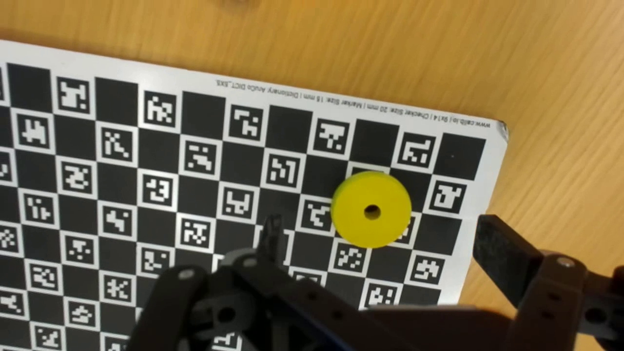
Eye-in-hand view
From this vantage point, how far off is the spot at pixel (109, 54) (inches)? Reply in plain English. The camera is separated from the spot at pixel (109, 54) by 6.4 in.
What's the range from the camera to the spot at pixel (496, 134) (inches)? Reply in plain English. Measured from the camera, the spot at pixel (496, 134) is 6.3 in away.
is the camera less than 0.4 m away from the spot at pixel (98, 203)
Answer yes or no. Yes.
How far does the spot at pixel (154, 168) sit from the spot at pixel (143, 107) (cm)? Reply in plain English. Measured in 3D, the distance from the spot at pixel (143, 107) to the spot at pixel (154, 168) is 2.9 cm.
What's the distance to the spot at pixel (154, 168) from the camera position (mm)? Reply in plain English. The depth of the spot at pixel (154, 168) is 172 mm.
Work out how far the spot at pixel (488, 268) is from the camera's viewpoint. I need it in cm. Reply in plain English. The depth of the spot at pixel (488, 268) is 14.8 cm.
